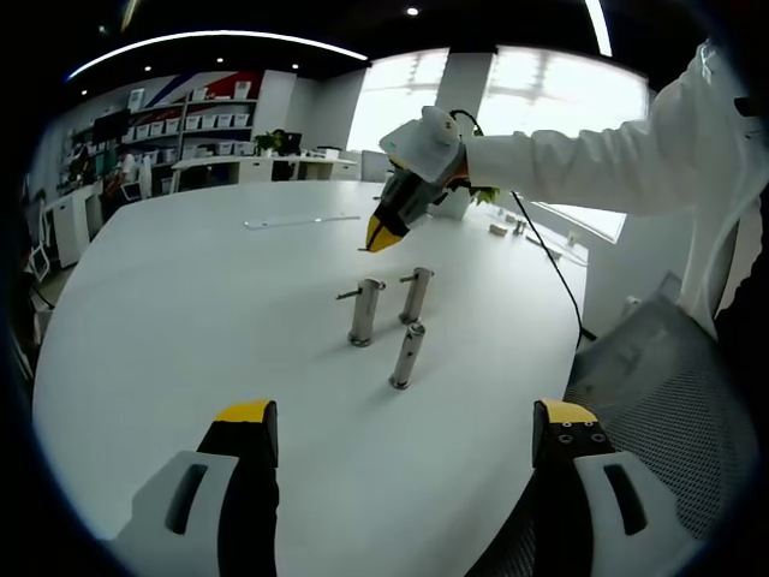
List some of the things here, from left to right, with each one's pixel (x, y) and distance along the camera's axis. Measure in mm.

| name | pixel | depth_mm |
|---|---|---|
| white storage bin | [224, 120] | 3010 |
| white storage bin | [224, 148] | 3273 |
| white storage bin | [240, 148] | 3497 |
| white desk | [267, 161] | 2226 |
| metal cylinder | [359, 334] | 242 |
| metal cylinder | [415, 334] | 183 |
| metal cylinder | [421, 277] | 267 |

